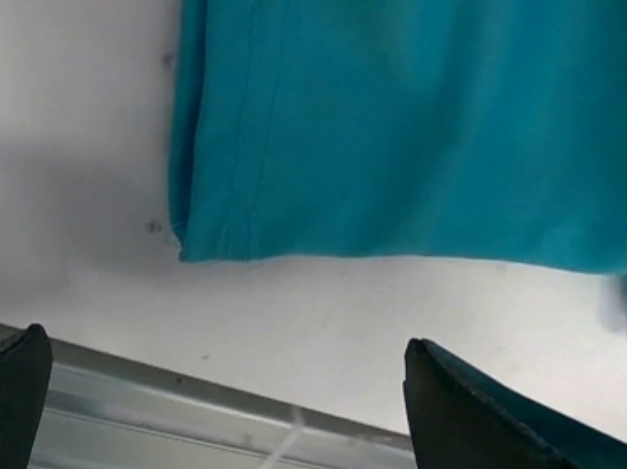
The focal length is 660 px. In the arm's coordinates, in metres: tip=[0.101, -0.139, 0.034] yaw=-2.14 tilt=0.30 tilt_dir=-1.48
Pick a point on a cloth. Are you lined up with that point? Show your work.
Cloth: at (523, 64)
Going straight down, the gripper lands at: (201, 262)
Offset right in the picture: about 0.074 m
Offset up in the picture: about 0.051 m
Picture right, in the arm's axes = (cos(yaw), sin(yaw)) = (cos(-2.14), sin(-2.14)) = (-0.539, -0.842)
Picture up, in the arm's axes = (-sin(yaw), cos(yaw)) = (0.842, -0.539)
Move = offset right * picture right + offset up * picture up = 0.074 * (-0.539, -0.842) + 0.051 * (0.842, -0.539) = (0.003, -0.090) m
Target = tip + move = (0.101, -0.139) + (0.003, -0.090) = (0.104, -0.229) m
Distance to move = sqrt(0.003^2 + (-0.090)^2) = 0.090 m
Lined up (within 0.02 m)? 0.090 >= 0.02, so no
